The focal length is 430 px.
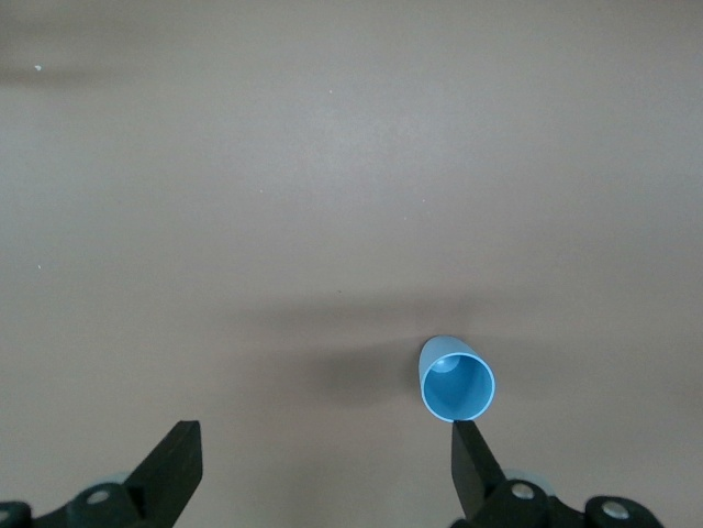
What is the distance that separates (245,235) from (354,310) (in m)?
0.166

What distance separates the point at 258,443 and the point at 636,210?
575 millimetres

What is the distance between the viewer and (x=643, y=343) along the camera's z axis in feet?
1.788

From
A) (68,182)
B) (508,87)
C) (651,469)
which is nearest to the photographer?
(508,87)

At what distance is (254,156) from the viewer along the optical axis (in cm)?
51.4

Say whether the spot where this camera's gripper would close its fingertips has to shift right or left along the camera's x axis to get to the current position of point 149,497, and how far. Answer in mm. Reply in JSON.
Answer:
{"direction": "left", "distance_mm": 45}

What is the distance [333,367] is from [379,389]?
0.068 meters

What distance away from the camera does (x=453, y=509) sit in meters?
0.598

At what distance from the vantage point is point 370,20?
18.98 inches

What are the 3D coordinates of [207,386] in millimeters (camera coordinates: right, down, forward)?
(-200, 159, 573)

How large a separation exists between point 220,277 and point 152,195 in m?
0.131

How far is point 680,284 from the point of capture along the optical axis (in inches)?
20.83

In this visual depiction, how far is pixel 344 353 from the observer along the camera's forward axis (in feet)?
1.833

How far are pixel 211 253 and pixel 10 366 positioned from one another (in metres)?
0.328

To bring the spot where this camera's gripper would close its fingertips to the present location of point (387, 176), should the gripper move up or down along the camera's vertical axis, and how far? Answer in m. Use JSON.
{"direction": "up", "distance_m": 0.173}

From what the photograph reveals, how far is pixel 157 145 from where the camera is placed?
514 mm

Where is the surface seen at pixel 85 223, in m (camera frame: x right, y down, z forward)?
(-0.342, -0.057, 0.535)

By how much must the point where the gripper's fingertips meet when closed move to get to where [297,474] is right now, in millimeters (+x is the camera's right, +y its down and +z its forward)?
(-71, 226, 430)

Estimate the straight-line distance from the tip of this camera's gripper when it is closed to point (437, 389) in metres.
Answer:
0.386

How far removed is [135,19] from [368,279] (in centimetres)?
40.9

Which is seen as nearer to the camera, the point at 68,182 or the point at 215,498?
the point at 68,182

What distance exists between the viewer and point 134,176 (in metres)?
0.522

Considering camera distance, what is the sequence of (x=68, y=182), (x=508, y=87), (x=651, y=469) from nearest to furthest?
(x=508, y=87), (x=68, y=182), (x=651, y=469)

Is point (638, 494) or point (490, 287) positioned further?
point (638, 494)

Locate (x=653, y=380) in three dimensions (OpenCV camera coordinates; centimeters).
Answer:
(39.1, 14.6, 55.4)

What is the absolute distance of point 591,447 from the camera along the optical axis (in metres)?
0.574

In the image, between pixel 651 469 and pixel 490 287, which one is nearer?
pixel 490 287
